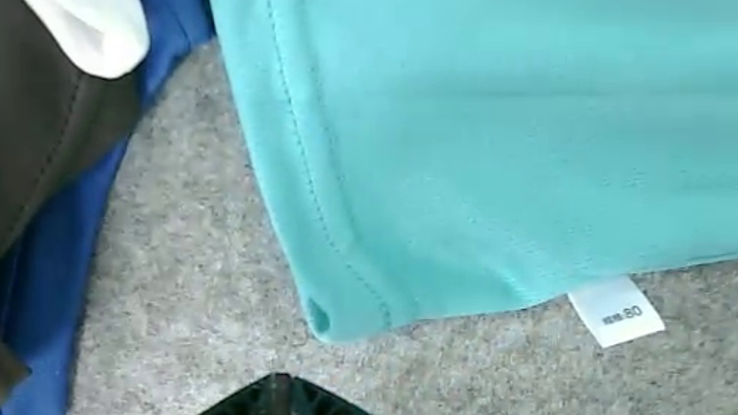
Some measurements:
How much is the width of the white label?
Measured across, the white label comes to 1.7 cm.
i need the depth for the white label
The distance from the camera to the white label comes out to 17.2 cm.
